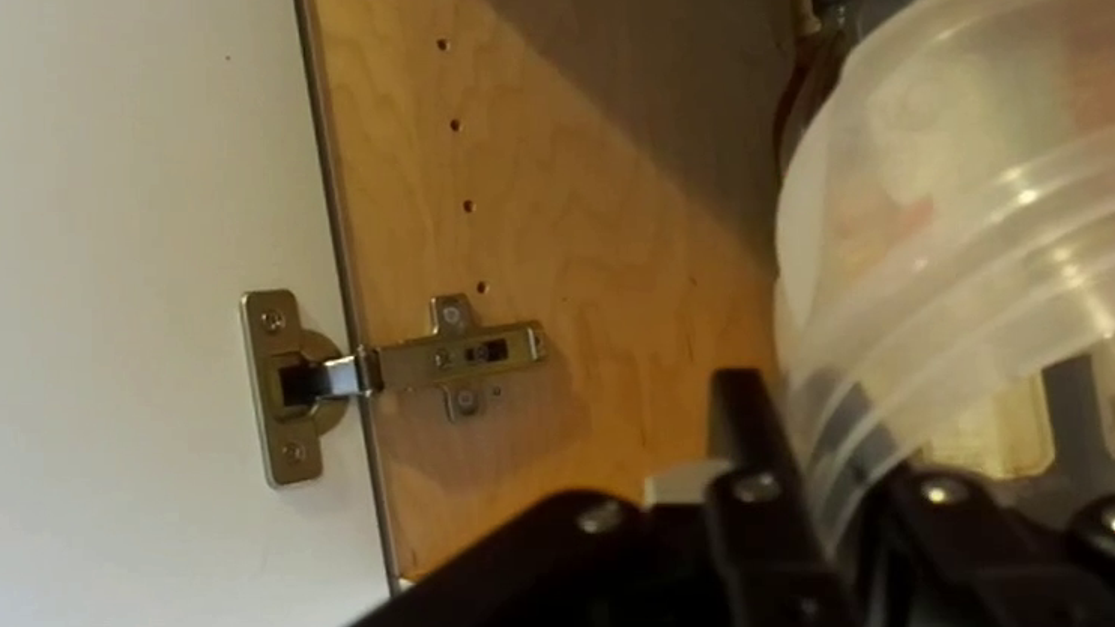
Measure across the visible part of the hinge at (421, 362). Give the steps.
Actual span: about 11.0 cm
Endpoints: (255, 390), (544, 342)
Apparent span = sqrt((544 - 255)^2 + (390 - 342)^2) = 293 px
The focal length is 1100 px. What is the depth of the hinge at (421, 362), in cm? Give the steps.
Depth = focal length * actual span / apparent span = 1100 * 11.0 / 293 = 41.3 cm
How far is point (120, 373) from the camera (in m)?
0.34
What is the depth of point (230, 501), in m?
0.35
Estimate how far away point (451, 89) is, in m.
0.43
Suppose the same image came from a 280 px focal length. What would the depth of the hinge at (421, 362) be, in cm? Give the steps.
Depth = focal length * actual span / apparent span = 280 * 11.0 / 293 = 10.5 cm
